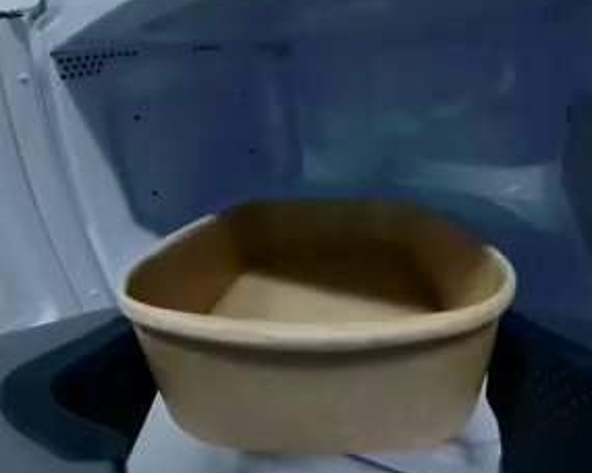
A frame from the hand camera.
Is pixel x=86, y=144 less than 440 mm out from the lens?
yes
need distance pixel x=73, y=231 to pixel x=75, y=86
I need it in mm. Tell me briefly.
Roughly 107 mm in a straight line.
From pixel x=192, y=96, how far is pixel x=86, y=144 (mm)? Tell me briefly.
Around 120 mm.
In this photo, does pixel x=88, y=239 lie less than 400 mm from the point the shot was taken from?
yes
I'd like to know the distance between pixel x=34, y=191 and pixel x=88, y=239. I need it in mm. Tell me briefly.
~56 mm
What depth does the camera see pixel x=73, y=231 at (mm)? Tell me briefly.
I'd say 217 mm.
